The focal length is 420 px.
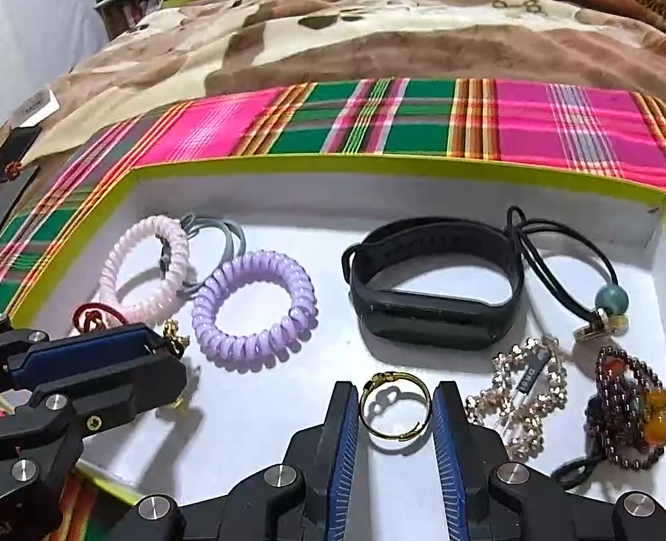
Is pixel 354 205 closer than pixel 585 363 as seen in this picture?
No

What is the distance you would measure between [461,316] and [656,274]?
96 millimetres

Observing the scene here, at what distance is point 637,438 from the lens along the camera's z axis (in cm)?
8.6

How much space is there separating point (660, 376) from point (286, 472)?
13.1 cm

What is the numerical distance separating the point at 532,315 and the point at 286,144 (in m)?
0.19

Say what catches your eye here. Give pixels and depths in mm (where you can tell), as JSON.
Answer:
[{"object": "beaded tie", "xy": [631, 413]}, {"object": "gold ring", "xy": [394, 405]}, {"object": "black wristband", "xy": [434, 297], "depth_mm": 134}, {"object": "pearl clip", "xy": [520, 398], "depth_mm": 120}]

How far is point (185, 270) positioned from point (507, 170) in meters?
0.15

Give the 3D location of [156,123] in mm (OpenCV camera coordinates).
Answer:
(-175, -143, 363)

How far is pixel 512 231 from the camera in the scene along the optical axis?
0.488ft

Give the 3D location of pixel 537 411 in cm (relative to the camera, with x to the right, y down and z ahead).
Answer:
(6.4, 4.5, 11.6)

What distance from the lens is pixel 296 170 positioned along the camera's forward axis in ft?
0.63

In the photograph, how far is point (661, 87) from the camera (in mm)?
357

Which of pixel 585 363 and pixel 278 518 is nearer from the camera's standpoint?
pixel 278 518

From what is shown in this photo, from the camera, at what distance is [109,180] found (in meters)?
0.30

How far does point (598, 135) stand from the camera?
21.5 cm

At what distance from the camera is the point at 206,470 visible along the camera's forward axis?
12.8 cm

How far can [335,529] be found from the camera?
7.1cm

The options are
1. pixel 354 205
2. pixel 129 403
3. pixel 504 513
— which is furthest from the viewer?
pixel 354 205
